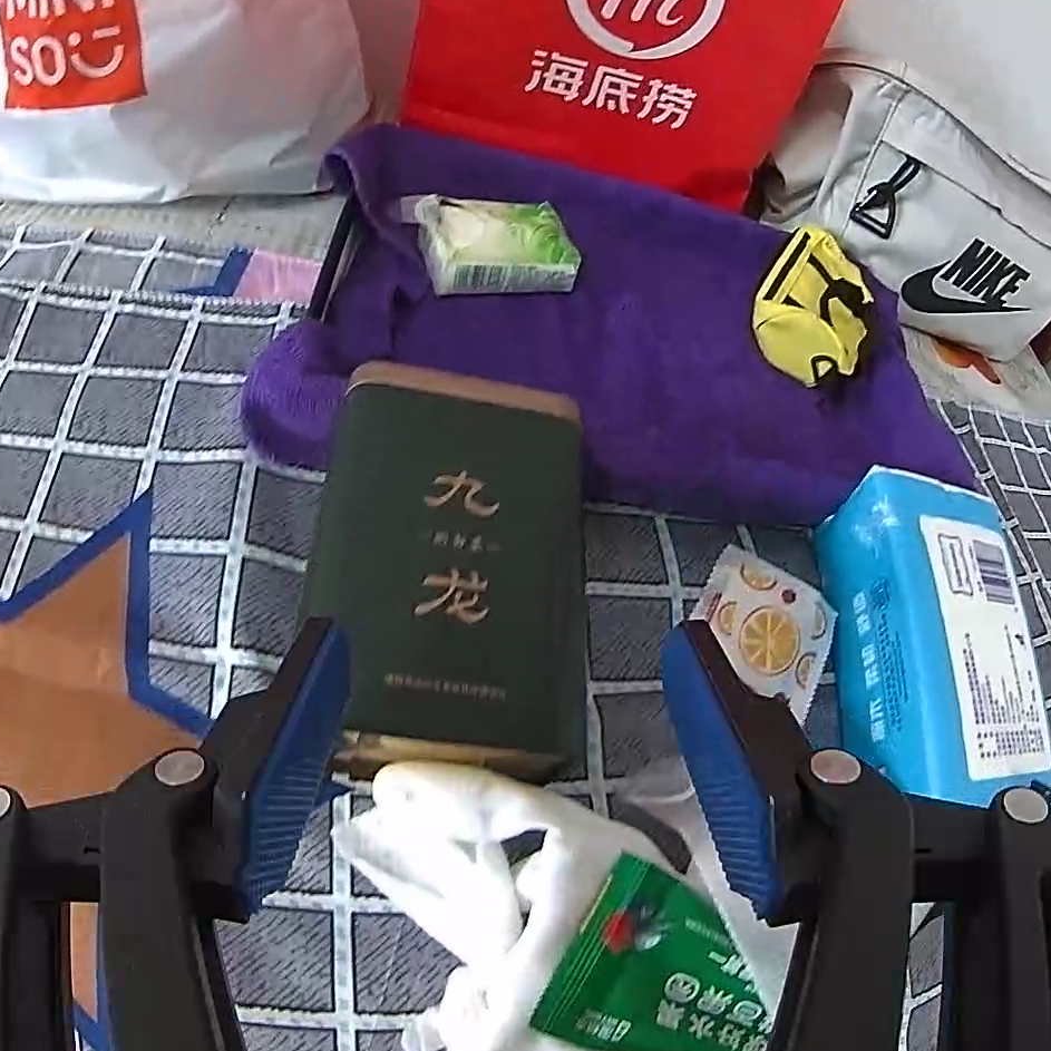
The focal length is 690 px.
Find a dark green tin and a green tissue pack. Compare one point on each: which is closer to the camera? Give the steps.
Dark green tin: at (456, 553), depth ≈ 18.6 cm
Green tissue pack: at (499, 244), depth ≈ 32.4 cm
Compare the depths: 18.6 < 32.4
Closer: dark green tin
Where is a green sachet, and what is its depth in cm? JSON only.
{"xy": [652, 967], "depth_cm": 14.4}
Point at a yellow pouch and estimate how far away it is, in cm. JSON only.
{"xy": [811, 314], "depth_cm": 35.4}
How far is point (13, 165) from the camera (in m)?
0.283
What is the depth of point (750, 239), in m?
0.401
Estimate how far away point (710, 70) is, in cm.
33.2
